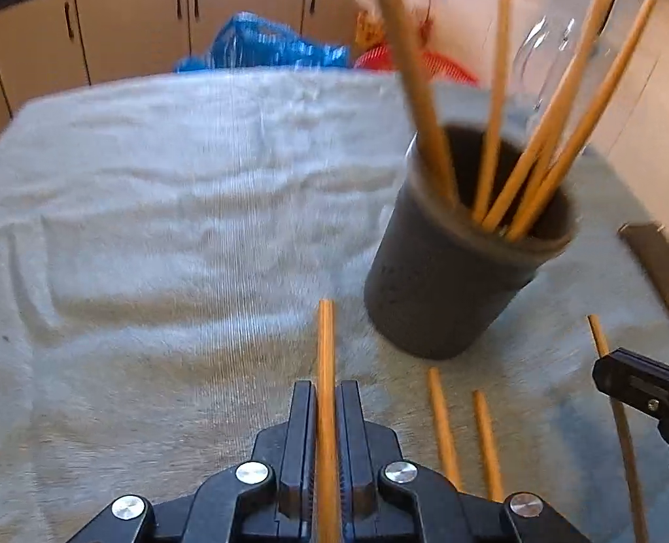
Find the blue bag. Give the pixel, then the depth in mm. column 259, row 42, 675 mm
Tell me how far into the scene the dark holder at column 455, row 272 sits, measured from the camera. 166 mm.
